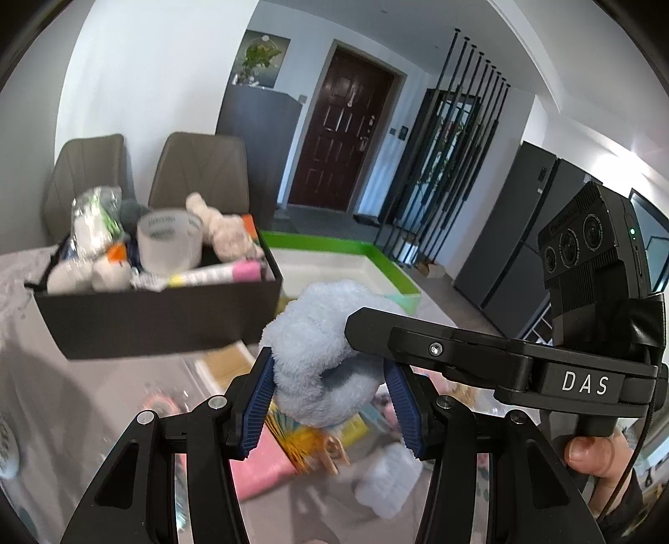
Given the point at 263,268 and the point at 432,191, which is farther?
the point at 432,191

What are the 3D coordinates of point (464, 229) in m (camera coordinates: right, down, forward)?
(1.368, -0.589, 2.364)

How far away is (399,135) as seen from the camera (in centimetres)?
281.7

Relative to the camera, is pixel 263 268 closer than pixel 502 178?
Yes

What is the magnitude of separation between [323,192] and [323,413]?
3.25 m

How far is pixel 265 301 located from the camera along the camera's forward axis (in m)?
0.31

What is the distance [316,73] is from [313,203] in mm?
1627

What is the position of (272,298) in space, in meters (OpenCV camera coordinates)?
(-0.074, 0.016, 0.316)

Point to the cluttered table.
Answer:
[84, 397]

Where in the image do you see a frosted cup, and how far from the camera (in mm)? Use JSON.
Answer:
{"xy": [169, 242], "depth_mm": 224}

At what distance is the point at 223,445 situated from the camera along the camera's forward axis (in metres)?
0.06

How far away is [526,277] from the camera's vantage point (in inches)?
70.56

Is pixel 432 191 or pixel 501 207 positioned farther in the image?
pixel 432 191

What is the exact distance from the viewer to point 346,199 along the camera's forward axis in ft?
10.84

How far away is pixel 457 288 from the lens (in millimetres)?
2469

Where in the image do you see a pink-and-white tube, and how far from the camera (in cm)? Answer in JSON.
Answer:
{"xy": [218, 274], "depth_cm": 26.7}

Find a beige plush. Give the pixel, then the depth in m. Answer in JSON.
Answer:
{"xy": [221, 230], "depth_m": 0.303}

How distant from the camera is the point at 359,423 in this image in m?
0.28

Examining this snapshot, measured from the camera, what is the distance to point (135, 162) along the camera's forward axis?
829 mm

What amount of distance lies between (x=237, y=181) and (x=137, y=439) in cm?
116.9

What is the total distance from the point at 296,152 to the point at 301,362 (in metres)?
2.92

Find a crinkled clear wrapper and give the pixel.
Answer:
[94, 213]
